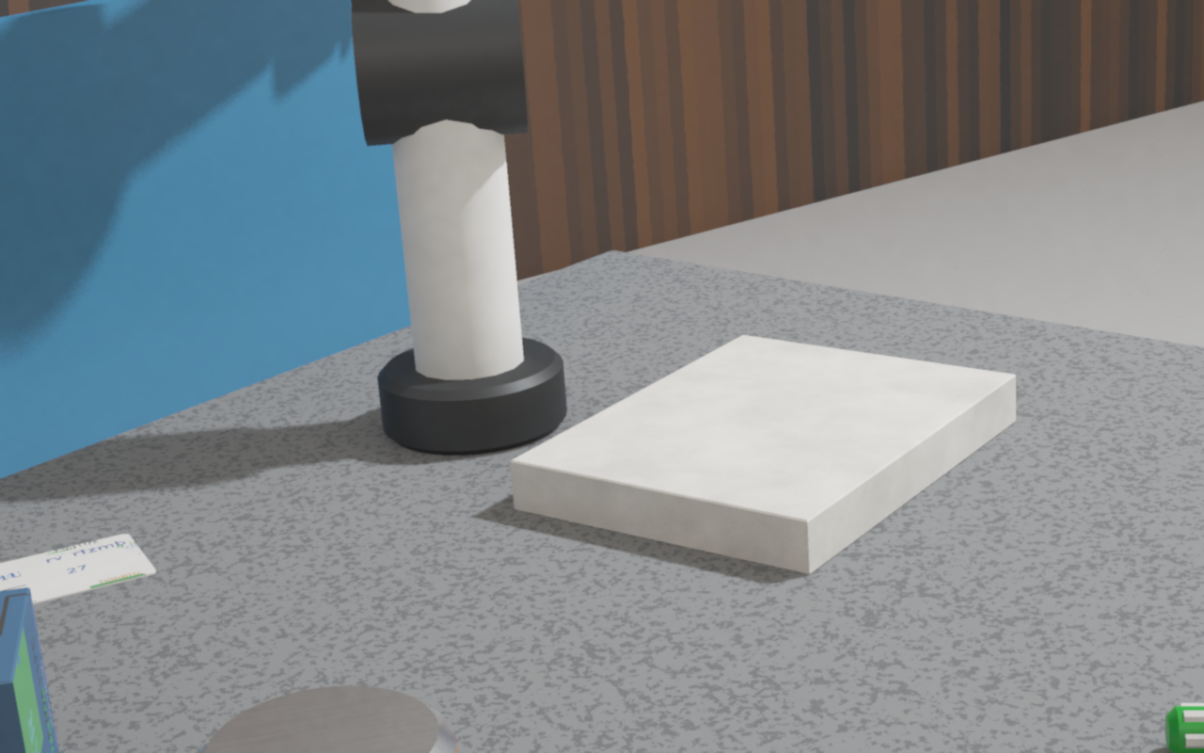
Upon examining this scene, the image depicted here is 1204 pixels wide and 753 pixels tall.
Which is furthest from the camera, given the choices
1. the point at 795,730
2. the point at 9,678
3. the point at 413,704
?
the point at 795,730

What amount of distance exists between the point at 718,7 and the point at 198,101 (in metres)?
2.913

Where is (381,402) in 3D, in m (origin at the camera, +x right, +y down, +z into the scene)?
(-0.114, 0.013, 1.045)

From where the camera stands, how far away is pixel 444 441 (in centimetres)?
101.8

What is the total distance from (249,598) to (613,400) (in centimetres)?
27.5

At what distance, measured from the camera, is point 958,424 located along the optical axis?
958 mm

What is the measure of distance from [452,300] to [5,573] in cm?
25.3

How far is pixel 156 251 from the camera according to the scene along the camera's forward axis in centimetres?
122.3

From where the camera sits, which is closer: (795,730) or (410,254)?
(795,730)

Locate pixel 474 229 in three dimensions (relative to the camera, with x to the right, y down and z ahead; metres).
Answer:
(-0.063, -0.073, 1.004)

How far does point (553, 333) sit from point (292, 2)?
0.275m

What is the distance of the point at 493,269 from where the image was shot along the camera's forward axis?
1016 mm

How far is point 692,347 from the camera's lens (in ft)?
3.811

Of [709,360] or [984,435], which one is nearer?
[984,435]

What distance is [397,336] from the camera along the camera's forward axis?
122.3 centimetres

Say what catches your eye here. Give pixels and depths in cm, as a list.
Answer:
- box (767,450): 93.0 cm

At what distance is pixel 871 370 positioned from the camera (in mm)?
1025

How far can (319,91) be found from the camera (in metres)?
1.298
